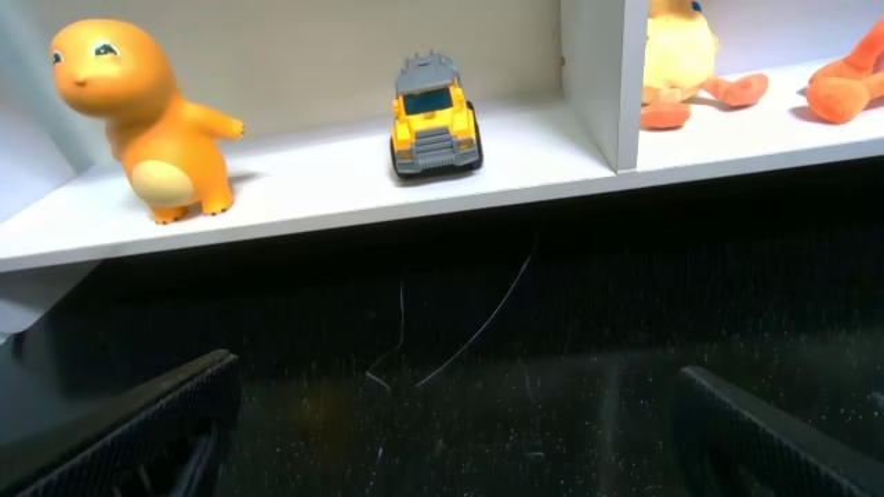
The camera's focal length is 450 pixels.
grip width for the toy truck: 6 cm
